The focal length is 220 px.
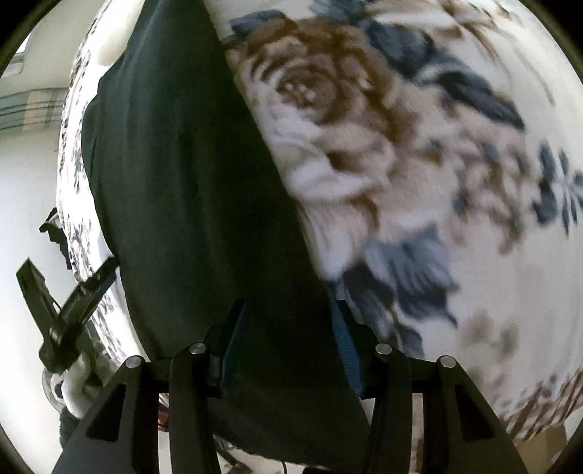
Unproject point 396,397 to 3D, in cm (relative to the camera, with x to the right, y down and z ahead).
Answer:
(3.2, 4.6, 5.3)

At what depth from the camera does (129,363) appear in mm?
61

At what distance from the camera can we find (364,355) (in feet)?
0.247

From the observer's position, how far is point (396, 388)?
56mm

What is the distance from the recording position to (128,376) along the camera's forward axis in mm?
55

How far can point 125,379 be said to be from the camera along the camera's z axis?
0.175ft

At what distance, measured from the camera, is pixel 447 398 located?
0.156 ft

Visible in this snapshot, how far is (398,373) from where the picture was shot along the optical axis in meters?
0.061

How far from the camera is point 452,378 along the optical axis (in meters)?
0.054

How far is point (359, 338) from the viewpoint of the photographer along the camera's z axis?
0.086m
